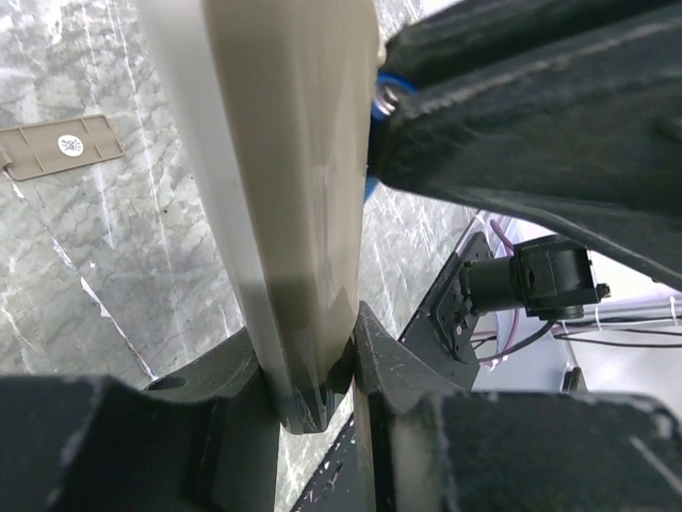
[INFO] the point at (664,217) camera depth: 6.9 cm
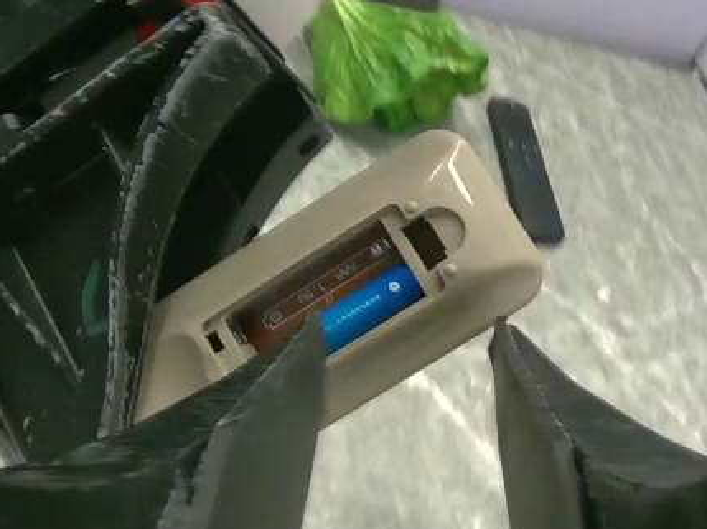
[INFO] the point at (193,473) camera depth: 7.5 cm
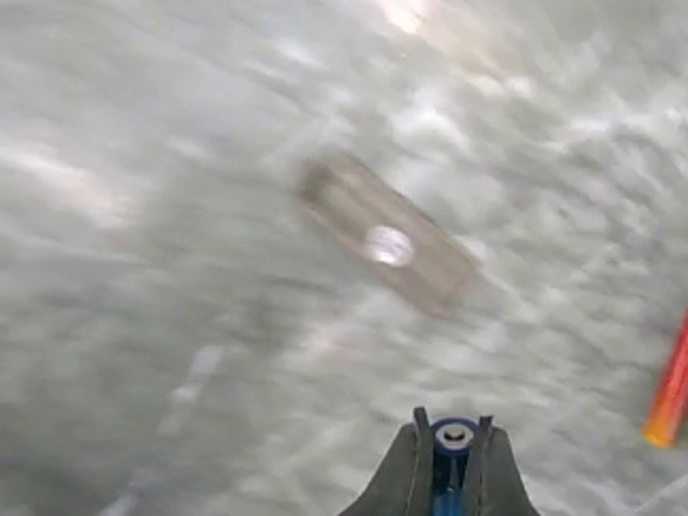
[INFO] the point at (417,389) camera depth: 26.6 cm
